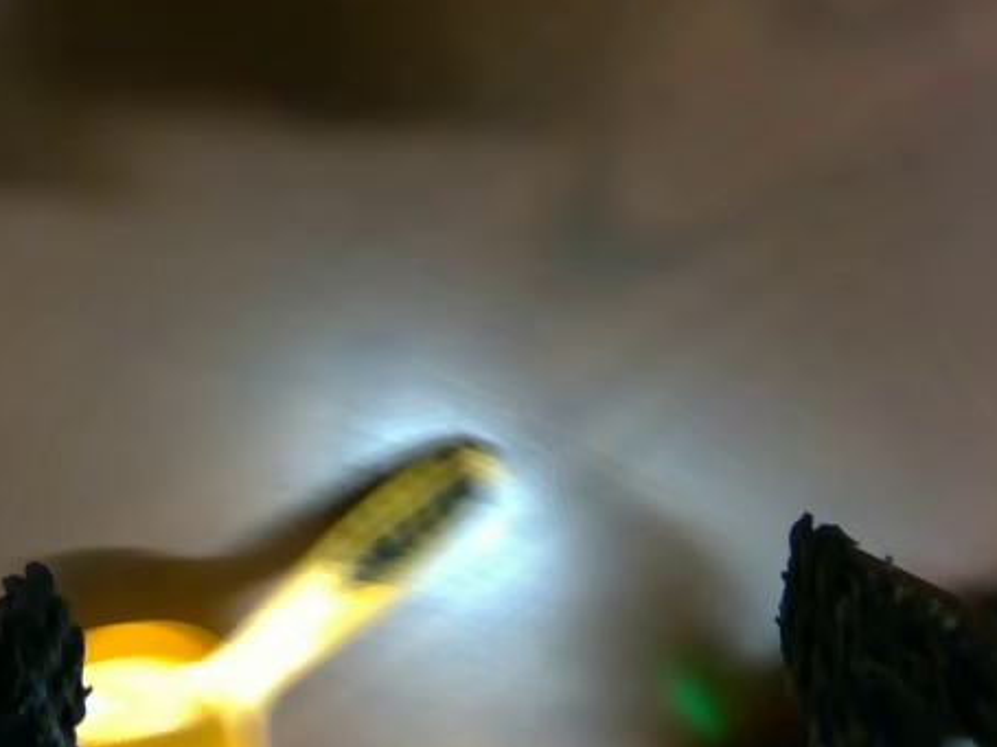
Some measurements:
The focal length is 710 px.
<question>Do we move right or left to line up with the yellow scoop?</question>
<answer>left</answer>
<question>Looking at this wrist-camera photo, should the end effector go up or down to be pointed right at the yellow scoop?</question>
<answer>down</answer>
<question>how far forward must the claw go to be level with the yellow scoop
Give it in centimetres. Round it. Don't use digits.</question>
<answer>seven centimetres</answer>
